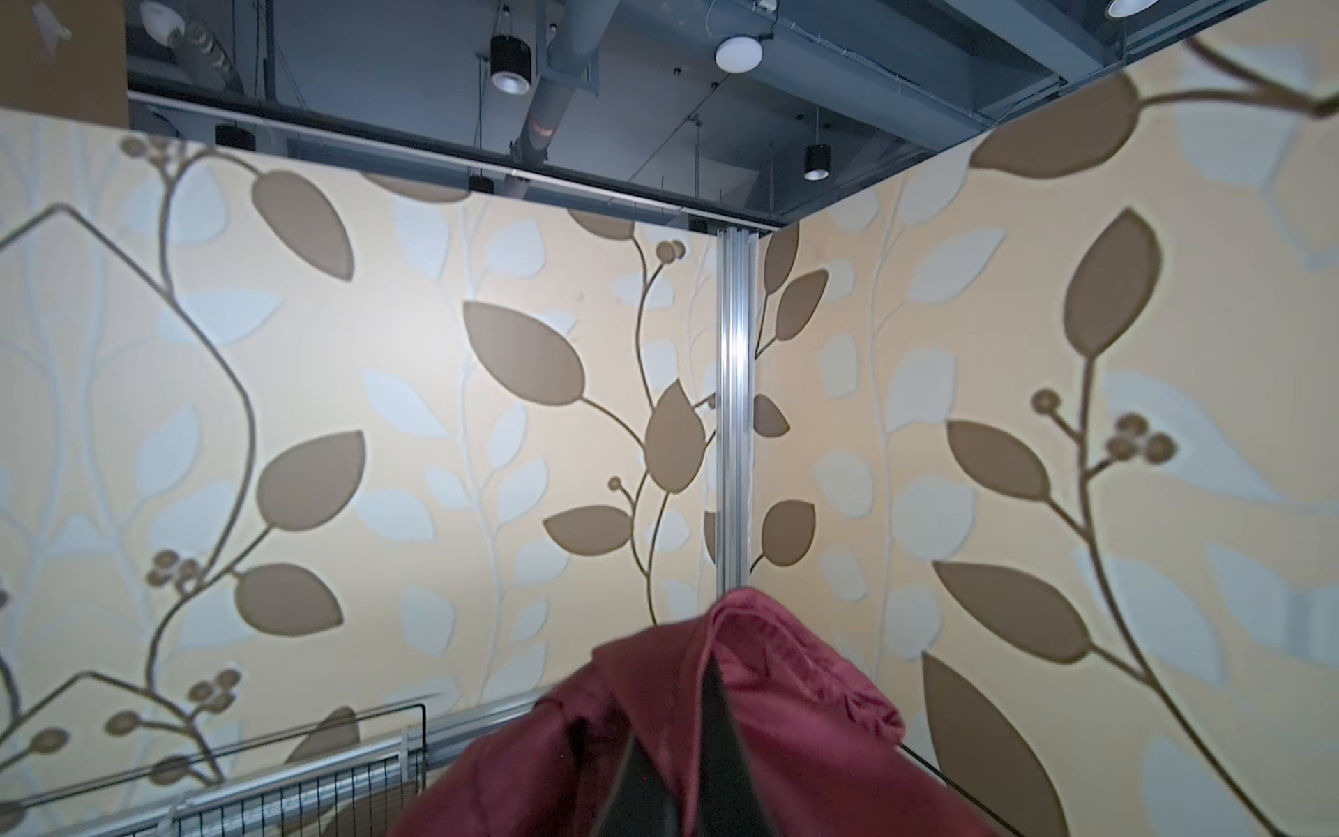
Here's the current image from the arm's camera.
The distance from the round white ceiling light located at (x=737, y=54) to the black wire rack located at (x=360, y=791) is 259 cm.
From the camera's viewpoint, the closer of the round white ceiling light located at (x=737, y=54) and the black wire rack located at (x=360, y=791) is the black wire rack.
